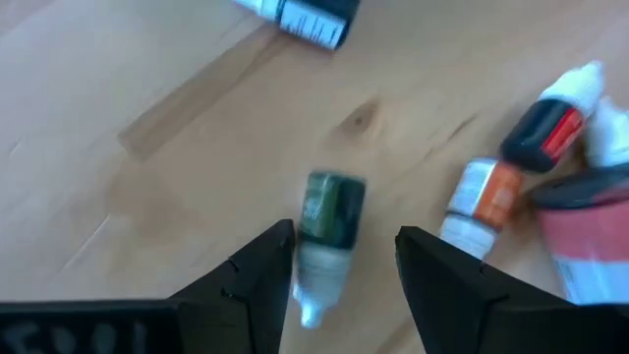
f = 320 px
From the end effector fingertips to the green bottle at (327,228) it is 0.6 in.
